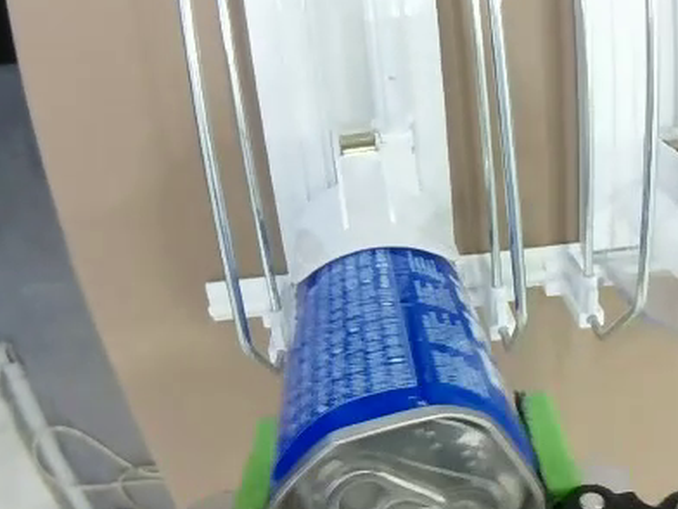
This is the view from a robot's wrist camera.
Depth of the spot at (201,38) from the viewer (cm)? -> Approximately 21.5 centimetres.
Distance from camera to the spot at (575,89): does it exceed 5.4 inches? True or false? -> True
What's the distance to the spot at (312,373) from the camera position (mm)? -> Depth: 127 millimetres.
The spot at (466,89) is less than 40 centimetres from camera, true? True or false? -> True
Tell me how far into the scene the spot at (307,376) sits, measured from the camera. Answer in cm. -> The spot at (307,376) sits about 12.8 centimetres away.
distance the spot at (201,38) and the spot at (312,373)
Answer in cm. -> Looks like 14.2 centimetres.
